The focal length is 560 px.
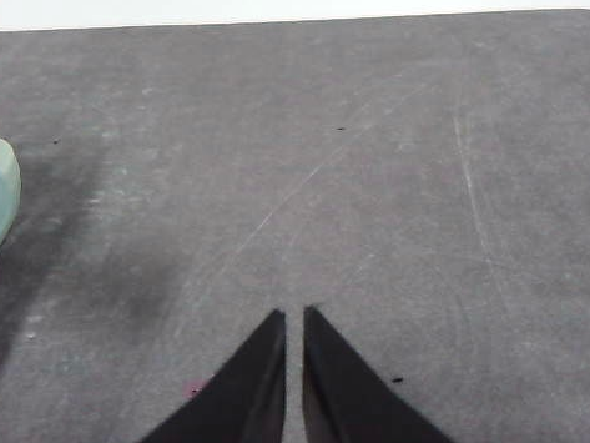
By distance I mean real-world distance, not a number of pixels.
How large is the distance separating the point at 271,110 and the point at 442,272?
23.4cm

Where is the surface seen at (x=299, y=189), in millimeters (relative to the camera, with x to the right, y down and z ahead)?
(3, -22, 383)

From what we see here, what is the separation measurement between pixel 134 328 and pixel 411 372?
13.6 centimetres

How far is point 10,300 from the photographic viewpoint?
0.300 meters

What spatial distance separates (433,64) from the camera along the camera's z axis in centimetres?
56.7

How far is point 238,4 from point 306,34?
97 millimetres

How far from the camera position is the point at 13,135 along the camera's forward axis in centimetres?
45.1

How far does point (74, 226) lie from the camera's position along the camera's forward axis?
0.351 metres

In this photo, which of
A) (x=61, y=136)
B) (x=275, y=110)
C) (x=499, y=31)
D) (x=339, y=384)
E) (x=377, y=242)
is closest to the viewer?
(x=339, y=384)

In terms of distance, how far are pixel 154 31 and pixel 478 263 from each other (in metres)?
0.503

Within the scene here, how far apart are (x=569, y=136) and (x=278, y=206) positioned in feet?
0.795

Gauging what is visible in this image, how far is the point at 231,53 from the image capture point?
0.602 meters

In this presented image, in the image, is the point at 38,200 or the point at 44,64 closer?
the point at 38,200

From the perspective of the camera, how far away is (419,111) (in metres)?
0.478

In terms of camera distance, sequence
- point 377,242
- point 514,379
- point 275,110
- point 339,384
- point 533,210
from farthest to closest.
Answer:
point 275,110
point 533,210
point 377,242
point 514,379
point 339,384

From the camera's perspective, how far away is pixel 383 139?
17.35 inches

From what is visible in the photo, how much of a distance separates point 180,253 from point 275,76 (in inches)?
10.83

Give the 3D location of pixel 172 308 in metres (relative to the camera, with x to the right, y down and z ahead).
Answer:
(-0.063, 0.045, 0.294)

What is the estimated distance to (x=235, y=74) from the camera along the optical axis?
55.1 cm

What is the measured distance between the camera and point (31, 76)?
1.807 feet

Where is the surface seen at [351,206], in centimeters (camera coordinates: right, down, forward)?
(3.7, -1.0, 36.6)

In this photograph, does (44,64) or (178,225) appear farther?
(44,64)

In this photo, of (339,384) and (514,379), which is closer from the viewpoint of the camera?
(339,384)
